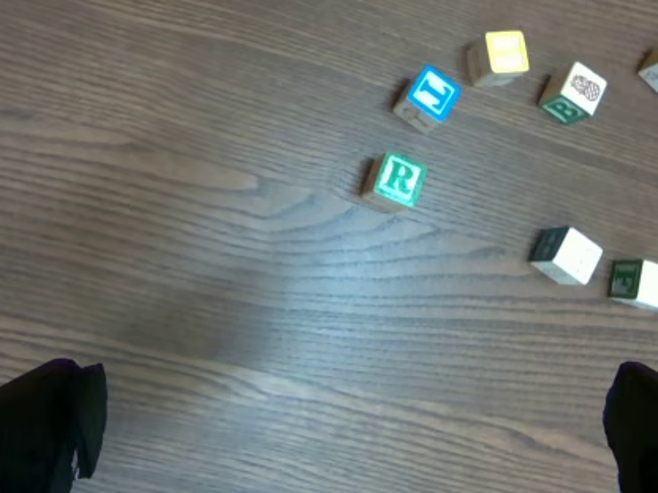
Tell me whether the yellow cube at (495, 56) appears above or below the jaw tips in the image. Above.
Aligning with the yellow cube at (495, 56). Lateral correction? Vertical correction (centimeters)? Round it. right 11 / up 1
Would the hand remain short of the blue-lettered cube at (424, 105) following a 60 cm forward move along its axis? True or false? False.
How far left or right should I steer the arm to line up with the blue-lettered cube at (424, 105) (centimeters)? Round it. right 6
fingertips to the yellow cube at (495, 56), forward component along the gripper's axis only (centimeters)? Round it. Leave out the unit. 30
